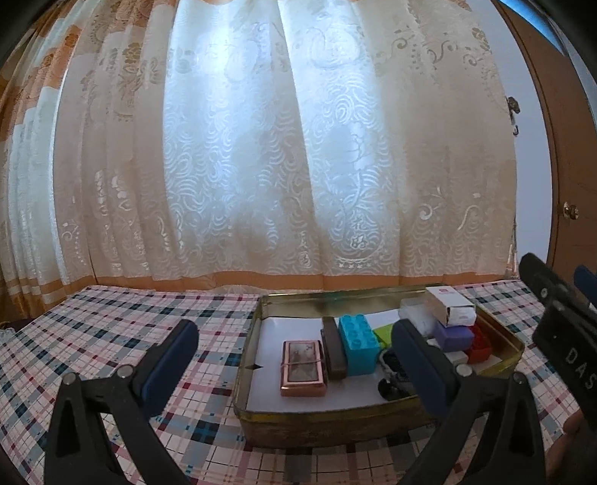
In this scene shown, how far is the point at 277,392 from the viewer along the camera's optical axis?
0.190 m

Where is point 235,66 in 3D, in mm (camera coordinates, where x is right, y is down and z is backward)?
(-123, -356, -355)

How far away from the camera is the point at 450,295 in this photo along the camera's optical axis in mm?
234

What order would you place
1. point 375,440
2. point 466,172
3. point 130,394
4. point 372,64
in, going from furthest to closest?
point 466,172 → point 372,64 → point 375,440 → point 130,394

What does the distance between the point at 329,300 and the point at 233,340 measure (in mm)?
144

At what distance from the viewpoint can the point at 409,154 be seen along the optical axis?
363 millimetres

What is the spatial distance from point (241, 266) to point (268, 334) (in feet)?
0.638

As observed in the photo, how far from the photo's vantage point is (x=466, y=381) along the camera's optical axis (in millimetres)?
52

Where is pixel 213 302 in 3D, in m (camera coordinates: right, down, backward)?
(-0.155, 0.109, -0.395)

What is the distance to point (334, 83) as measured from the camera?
325 mm

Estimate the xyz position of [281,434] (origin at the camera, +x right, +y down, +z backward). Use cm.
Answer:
(-1.1, 13.3, -12.1)

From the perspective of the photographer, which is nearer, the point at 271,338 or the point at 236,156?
the point at 271,338

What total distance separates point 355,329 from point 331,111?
0.332 metres

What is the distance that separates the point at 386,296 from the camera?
1.040 ft

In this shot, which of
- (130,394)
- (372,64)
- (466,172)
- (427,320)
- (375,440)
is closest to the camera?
(130,394)

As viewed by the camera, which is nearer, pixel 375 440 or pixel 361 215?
pixel 375 440

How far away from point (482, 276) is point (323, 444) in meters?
0.488

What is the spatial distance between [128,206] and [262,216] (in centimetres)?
31.3

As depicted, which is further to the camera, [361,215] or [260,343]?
[361,215]

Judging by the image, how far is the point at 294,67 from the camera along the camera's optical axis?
0.327 meters

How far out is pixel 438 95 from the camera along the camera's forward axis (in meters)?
0.311

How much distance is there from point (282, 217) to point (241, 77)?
0.290 meters

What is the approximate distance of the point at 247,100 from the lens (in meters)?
0.359
